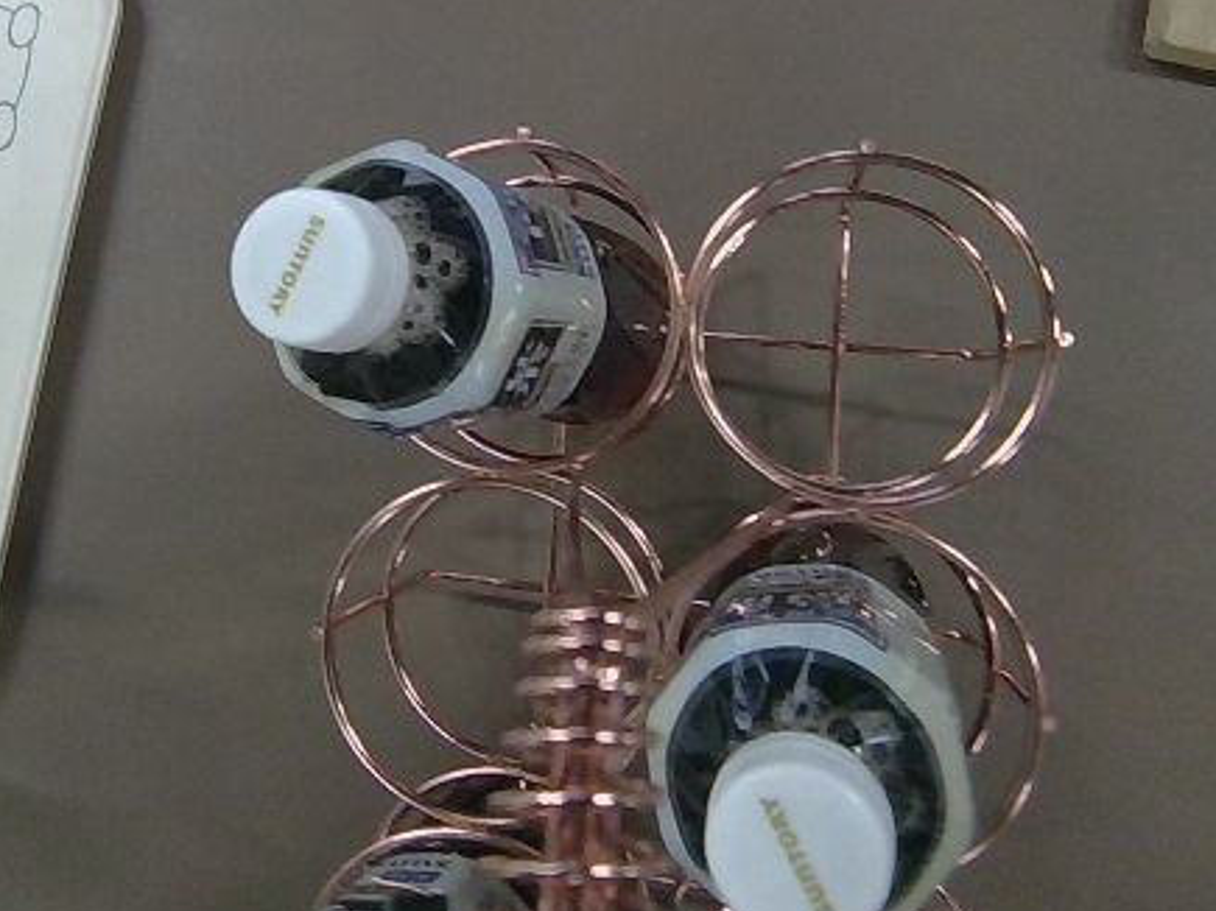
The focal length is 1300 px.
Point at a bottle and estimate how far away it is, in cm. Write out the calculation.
Location: (423, 292)
Endpoints: (390, 429), (498, 186)
Size in pixels = sqrt((498 - 390)**2 + (429 - 186)**2) = 266 px
Real size ~ 6.5 cm
Depth = focal length * real size / size in pixels = 1300 * 6.5 / 266 = 31.8 cm
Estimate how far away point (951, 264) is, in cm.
46.1
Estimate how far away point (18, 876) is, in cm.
45.3
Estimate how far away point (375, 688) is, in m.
0.45
